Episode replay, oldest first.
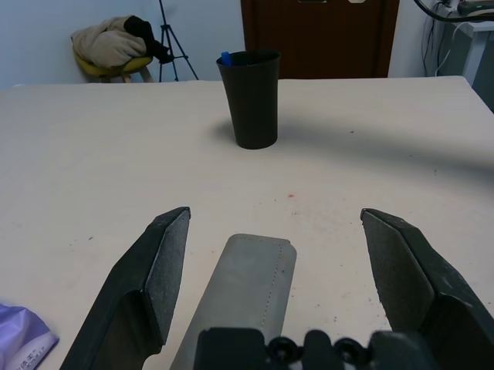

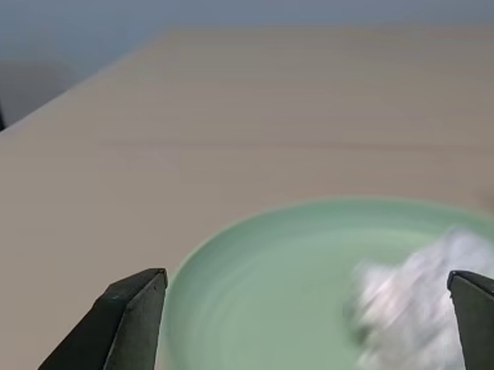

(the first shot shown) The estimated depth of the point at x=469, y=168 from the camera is 0.3 meters.
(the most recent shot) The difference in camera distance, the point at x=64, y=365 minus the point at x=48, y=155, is -0.4 meters.
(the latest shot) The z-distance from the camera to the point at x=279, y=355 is 0.2 meters.
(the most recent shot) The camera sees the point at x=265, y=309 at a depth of 0.2 meters.
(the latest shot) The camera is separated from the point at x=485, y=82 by 0.6 meters.
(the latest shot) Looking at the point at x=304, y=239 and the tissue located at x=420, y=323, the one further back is the point at x=304, y=239.
